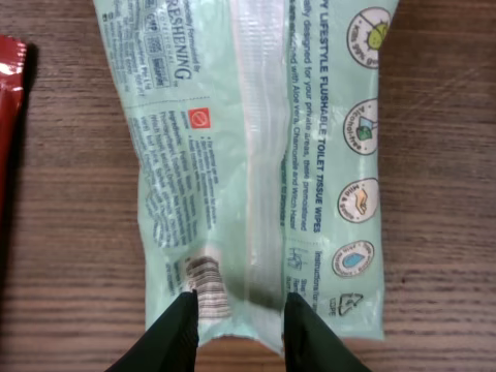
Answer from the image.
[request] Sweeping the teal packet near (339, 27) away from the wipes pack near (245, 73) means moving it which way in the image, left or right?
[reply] right
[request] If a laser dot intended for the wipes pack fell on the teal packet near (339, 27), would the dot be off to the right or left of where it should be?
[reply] right
